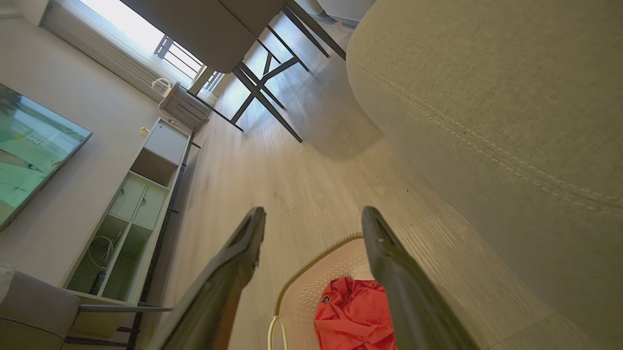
### How far from the camera would you say the laundry basket seen at [311, 292] is, in m?
0.54 m

### Which is closest to the camera between the sofa seen at [486, 97] and the surface at [256, 122]?
the sofa seen at [486, 97]

### In this photo, does the surface at [364, 130] lie less than 0.5 m from the point the shot was taken from? Write 1 for yes and 0 for no.
0

### Find the depth of the surface at [579, 100]. Answer in m.
0.15 m

### When you look at this picture and think about how far things are from the camera, which would you say is nearer, the surface at [342, 31] or the surface at [147, 50]?
the surface at [342, 31]

### How long would a straight line from the laundry basket seen at [311, 292] to the surface at [342, 31] be, in m?
1.44 m

### Tell me the distance from the viewpoint to the surface at [157, 310]. Answer in m.
1.28 m

### depth of the surface at [255, 156]
Answer in m.
1.46 m

